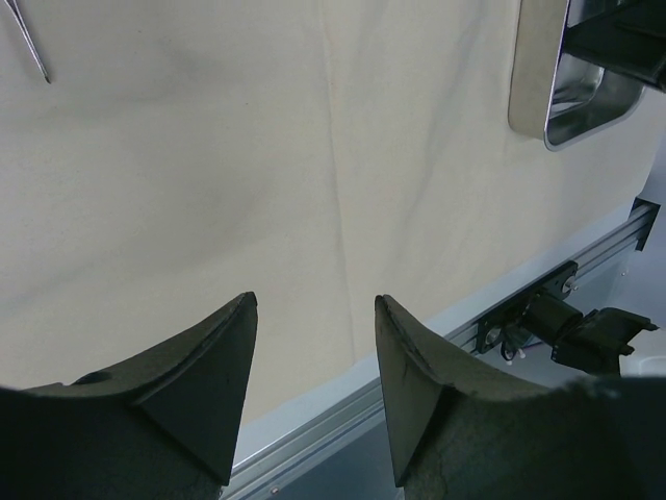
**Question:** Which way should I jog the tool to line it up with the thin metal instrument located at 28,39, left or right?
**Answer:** left

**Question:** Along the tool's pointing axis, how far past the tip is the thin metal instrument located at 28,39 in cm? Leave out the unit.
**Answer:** 10.7

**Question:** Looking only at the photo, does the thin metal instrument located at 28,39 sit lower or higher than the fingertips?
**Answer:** higher

